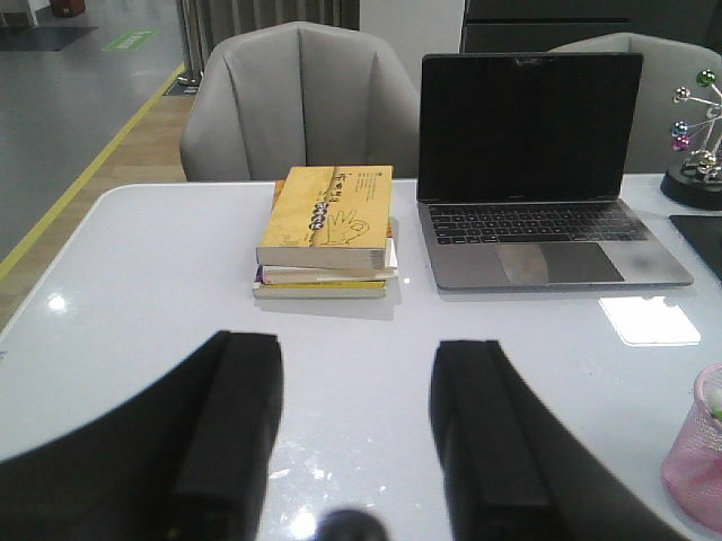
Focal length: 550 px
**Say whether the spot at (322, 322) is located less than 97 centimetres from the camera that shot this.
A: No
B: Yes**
B

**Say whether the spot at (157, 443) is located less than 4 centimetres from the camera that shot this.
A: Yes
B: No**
B

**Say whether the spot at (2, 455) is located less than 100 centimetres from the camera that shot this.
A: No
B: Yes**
B

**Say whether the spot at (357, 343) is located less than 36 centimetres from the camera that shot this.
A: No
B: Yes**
A

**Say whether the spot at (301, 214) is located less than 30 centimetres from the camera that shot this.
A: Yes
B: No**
B

